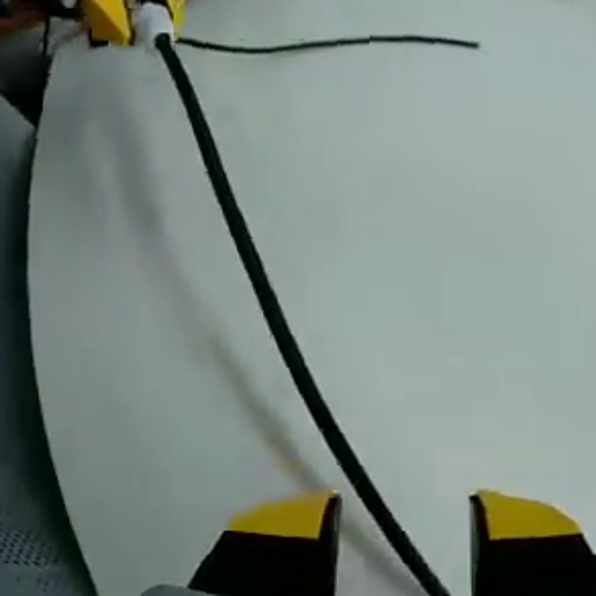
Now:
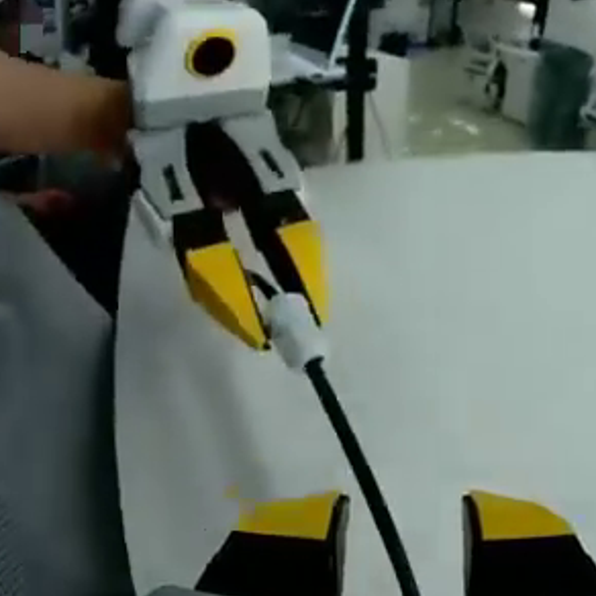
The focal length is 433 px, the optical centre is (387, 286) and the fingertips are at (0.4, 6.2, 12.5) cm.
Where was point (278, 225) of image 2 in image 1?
out of view
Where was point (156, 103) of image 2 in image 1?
out of view
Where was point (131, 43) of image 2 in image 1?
out of view
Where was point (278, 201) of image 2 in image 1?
out of view
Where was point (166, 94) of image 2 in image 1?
out of view
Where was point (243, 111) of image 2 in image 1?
out of view
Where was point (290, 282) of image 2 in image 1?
[157, 0]
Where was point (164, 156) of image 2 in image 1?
out of view
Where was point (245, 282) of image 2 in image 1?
[125, 9]
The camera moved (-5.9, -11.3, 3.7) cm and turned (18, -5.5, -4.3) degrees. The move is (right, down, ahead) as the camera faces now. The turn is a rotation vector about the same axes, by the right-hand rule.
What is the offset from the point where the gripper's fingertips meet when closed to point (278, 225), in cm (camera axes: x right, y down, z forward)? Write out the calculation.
Match in image 1: out of view, so can't triangulate
Depth ≈ 19.8 cm
Right of the camera ≈ -5.1 cm
Down from the camera ≈ -2.9 cm
From the fingertips = (right, down, depth) - fingertips = (-5.1, -2.9, 19.8) - (0.4, 6.2, 12.5) = (-5.5, -9.1, 7.3) cm
Is that point where the fingertips would close? no
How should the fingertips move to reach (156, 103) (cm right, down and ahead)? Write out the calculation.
Match in image 1: out of view, so can't triangulate
Depth ≈ 18.1 cm
Right of the camera ≈ -11.6 cm
Down from the camera ≈ -9.2 cm
From the fingertips = (right, down, depth) - fingertips = (-11.6, -9.2, 18.1) - (0.4, 6.2, 12.5) = (-12.0, -15.4, 5.6) cm
Is that point where the fingertips would close? no
